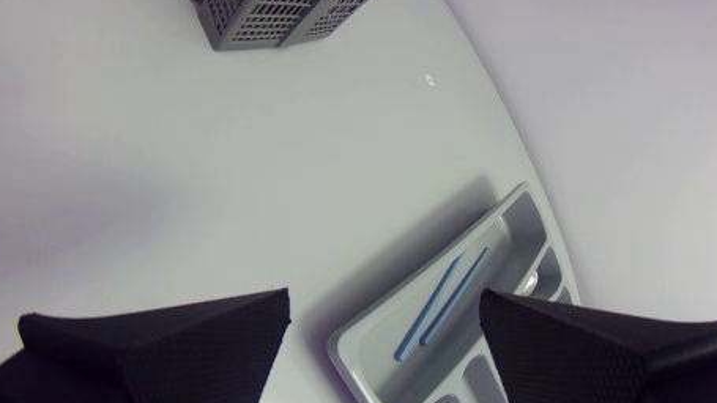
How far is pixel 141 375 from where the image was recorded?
1.73 inches

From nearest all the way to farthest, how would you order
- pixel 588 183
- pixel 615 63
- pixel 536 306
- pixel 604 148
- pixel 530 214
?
pixel 536 306 < pixel 530 214 < pixel 615 63 < pixel 604 148 < pixel 588 183

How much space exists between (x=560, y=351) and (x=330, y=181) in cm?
25.4

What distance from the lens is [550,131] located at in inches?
25.02

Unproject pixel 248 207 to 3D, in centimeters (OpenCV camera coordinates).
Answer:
(-7.7, 0.4, 24.3)

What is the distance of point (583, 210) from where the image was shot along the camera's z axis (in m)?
0.628

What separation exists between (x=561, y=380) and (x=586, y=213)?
2.324 feet

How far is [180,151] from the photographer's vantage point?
221 mm

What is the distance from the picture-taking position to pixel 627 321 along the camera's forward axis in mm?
51

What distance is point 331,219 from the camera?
28.8 centimetres

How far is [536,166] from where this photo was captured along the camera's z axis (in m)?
0.674

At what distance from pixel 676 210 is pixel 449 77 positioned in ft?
1.694

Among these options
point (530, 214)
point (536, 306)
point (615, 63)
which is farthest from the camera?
point (615, 63)

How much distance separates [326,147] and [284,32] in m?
0.110

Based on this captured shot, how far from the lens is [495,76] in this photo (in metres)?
0.678

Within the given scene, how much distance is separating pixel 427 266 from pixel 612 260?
0.579 metres

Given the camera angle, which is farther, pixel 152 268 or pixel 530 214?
pixel 530 214

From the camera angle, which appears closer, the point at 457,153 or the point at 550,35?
the point at 457,153

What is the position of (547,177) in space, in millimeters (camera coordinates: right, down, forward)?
(388, -52, 664)

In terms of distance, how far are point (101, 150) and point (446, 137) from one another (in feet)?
1.291

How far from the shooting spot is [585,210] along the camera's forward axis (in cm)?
62.6

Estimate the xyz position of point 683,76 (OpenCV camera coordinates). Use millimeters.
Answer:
(583, -235, 420)
